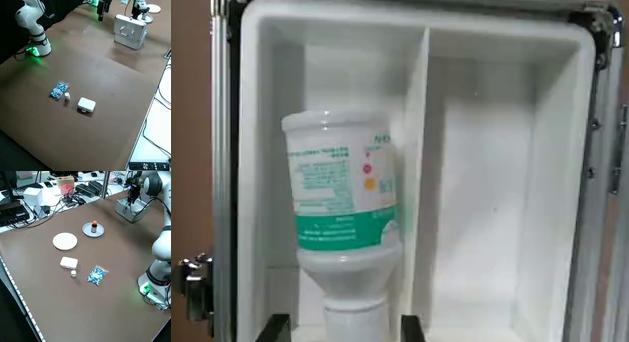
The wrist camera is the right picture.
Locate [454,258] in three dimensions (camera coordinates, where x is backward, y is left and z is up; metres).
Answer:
(-0.205, -0.027, -0.045)

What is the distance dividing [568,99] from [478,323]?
0.118 m

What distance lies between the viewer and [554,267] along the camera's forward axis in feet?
0.587

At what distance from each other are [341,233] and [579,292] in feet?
0.352

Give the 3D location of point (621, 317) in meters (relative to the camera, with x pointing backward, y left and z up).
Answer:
(-0.171, -0.094, -0.062)

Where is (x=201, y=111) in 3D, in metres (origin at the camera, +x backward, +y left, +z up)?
(-0.253, 0.129, 0.039)

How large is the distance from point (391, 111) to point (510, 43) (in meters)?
0.058

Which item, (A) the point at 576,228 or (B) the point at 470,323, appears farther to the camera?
(B) the point at 470,323

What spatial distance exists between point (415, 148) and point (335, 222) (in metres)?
0.045

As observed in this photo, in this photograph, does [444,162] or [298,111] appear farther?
[444,162]

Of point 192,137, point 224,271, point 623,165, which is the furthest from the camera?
point 192,137

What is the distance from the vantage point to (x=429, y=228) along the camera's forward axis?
7.95 inches

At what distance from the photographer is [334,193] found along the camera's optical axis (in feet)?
0.494

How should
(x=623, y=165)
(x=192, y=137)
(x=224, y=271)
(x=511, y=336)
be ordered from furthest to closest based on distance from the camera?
(x=192, y=137) → (x=511, y=336) → (x=623, y=165) → (x=224, y=271)

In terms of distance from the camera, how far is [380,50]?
0.181 m

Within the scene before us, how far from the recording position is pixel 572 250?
177 millimetres

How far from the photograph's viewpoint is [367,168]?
153 mm

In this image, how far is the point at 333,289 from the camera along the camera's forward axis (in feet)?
0.519

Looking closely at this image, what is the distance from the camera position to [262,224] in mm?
162

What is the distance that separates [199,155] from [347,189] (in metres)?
0.153

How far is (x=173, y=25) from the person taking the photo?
0.249 meters
